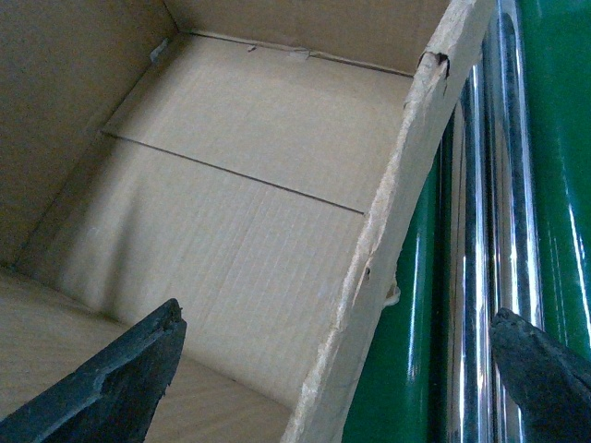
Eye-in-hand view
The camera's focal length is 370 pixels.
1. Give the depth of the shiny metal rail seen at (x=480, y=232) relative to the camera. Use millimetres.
That's 298 mm.
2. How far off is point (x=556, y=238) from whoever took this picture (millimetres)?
Somewhere near 286 mm.
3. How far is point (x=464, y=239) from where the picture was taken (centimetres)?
29.8 cm or so.
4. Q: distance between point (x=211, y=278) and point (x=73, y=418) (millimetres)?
approx 230 mm
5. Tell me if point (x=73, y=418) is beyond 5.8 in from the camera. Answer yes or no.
no
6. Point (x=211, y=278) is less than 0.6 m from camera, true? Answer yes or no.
yes
